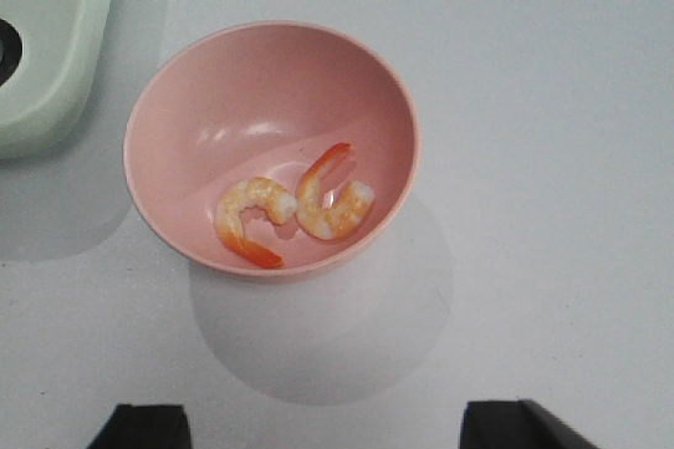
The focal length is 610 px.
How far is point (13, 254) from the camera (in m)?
0.328
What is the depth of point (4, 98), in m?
0.291
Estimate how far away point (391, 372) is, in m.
0.299
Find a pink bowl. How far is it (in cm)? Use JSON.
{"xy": [256, 98], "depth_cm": 32.5}
